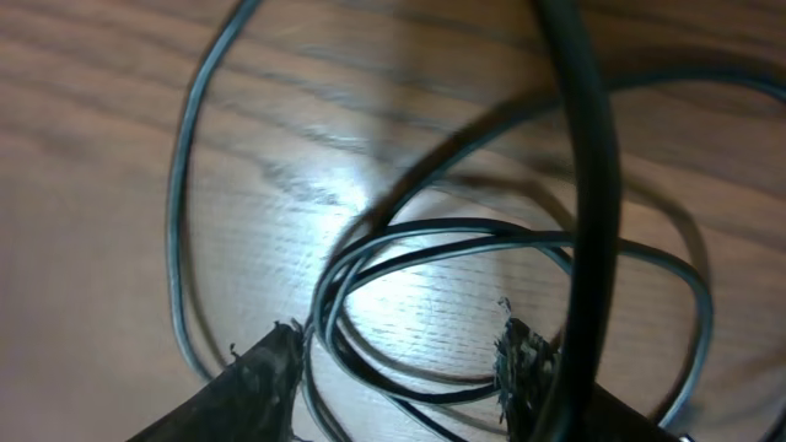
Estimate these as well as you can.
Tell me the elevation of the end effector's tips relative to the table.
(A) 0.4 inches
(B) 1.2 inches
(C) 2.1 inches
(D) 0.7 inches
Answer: C
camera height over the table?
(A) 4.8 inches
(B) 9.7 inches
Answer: A
